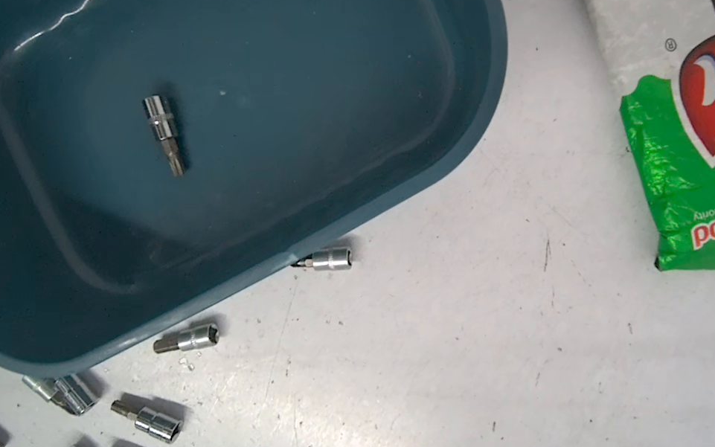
Report the depth value at the point at <303, 145>.
A) 14.9 cm B) 24.6 cm
B

Report the depth value at the point at <526, 46>.
A) 31.8 cm B) 22.5 cm
B

Report the depth value at the point at <134, 161>.
A) 12.6 cm B) 111.0 cm C) 53.8 cm D) 26.0 cm
D

Report the depth value at the point at <382, 248>.
A) 78.0 cm B) 53.2 cm C) 24.8 cm D) 36.4 cm
C

Report the depth value at the point at <483, 227>.
A) 23.9 cm B) 13.5 cm
A

Report the depth value at the point at <94, 86>.
A) 25.9 cm B) 54.9 cm
A

